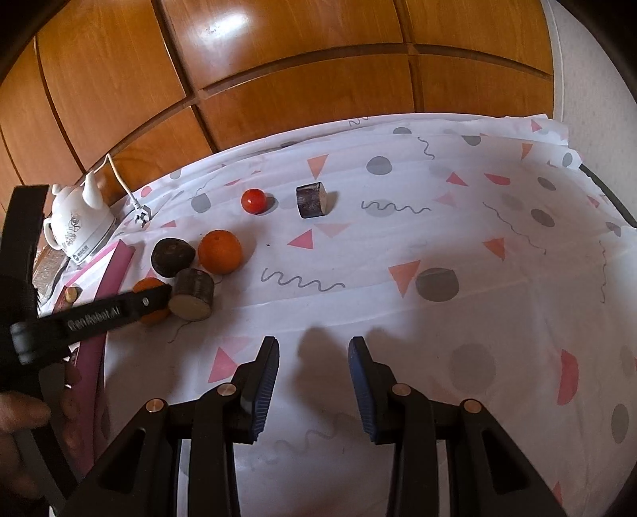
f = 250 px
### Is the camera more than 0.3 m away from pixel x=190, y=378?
No

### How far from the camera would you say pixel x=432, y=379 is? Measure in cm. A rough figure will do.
~11 cm

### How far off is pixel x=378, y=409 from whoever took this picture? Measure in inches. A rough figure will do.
~3 in

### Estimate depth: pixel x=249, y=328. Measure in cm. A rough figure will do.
~17 cm

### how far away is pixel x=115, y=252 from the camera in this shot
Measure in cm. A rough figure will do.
~24 cm

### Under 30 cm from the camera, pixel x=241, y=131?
No

